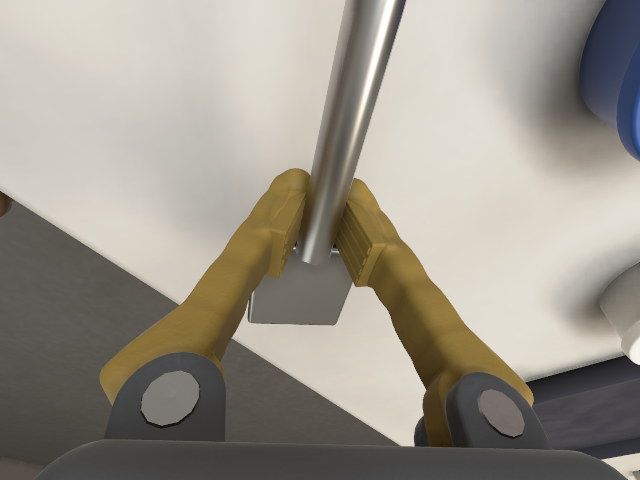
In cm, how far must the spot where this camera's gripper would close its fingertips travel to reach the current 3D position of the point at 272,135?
6.6

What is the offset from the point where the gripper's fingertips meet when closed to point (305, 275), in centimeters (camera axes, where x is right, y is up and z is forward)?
(-0.7, -3.4, 1.1)

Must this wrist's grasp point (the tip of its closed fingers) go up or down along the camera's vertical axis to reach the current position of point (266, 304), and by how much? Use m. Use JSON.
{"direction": "down", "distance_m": 0.051}

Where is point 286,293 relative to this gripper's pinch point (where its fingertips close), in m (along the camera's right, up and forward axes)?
(-0.017, -0.044, 0.018)

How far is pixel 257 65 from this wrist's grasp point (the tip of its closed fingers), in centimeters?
8.0

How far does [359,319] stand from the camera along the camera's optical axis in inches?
11.52

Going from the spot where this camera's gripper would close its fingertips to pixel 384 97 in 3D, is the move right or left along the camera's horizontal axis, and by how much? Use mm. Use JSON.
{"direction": "right", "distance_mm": 35}

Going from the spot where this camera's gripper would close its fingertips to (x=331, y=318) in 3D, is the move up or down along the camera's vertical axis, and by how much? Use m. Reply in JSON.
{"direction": "down", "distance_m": 0.062}

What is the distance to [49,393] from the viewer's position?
7.050ft

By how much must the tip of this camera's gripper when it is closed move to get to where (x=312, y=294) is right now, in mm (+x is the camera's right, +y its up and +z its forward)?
(-4, -45, 21)

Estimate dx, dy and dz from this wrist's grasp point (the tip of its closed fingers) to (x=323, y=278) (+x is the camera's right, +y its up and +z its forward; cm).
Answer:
(0.2, -3.6, 1.4)

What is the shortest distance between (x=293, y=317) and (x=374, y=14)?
13.8cm

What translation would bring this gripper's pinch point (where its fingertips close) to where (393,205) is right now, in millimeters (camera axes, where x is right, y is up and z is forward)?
(51, 7, 75)

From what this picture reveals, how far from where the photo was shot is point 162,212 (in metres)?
0.207

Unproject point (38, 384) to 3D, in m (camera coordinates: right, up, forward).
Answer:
(-1.925, -0.988, 2.062)

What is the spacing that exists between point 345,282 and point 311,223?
0.162 ft

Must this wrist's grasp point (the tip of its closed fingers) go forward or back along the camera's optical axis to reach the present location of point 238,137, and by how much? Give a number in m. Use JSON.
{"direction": "forward", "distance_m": 0.041}

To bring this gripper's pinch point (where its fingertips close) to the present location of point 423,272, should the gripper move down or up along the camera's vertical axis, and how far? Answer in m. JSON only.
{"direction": "down", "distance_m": 0.028}

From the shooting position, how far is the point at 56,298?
151.5cm
